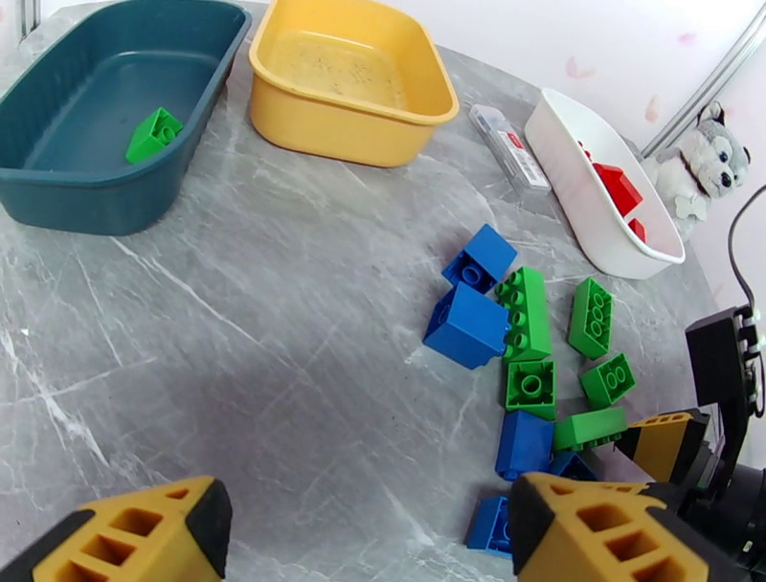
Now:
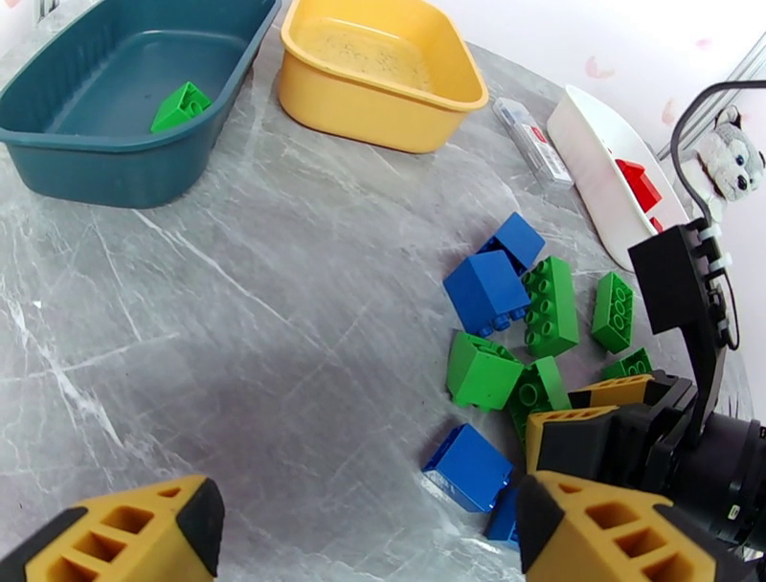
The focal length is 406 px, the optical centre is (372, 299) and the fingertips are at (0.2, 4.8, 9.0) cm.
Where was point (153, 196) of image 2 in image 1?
[130, 224]
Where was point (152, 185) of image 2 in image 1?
[128, 213]
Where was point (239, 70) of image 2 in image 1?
[207, 96]
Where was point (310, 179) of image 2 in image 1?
[281, 200]
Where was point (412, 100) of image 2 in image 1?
[381, 117]
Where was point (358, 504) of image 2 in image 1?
[332, 517]
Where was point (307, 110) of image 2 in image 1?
[278, 130]
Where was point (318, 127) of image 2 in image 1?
[289, 146]
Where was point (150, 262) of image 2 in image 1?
[128, 289]
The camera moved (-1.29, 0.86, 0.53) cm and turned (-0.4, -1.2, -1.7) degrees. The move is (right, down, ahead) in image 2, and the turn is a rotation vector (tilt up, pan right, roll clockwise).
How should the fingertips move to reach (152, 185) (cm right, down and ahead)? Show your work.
In image 1: (128, 213)
Lens distortion: too large to triangulate
Depth by eye ≈ 18.1 cm
Right of the camera ≈ -11.5 cm
Down from the camera ≈ -6.0 cm
From the fingertips = (right, down, depth) - fingertips = (-11.5, -6.0, 18.1) - (0.2, 4.8, 9.0) = (-11.7, -10.8, 9.1) cm
Between the fingers? no
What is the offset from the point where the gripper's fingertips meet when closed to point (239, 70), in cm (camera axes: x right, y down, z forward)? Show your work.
In image 1: (207, 96)
Lens distortion: too large to triangulate
Depth by eye ≈ 18.7 cm
Right of the camera ≈ -7.4 cm
Down from the camera ≈ -12.8 cm
From the fingertips = (right, down, depth) - fingertips = (-7.4, -12.8, 18.7) - (0.2, 4.8, 9.0) = (-7.6, -17.6, 9.7) cm
Between the fingers? no
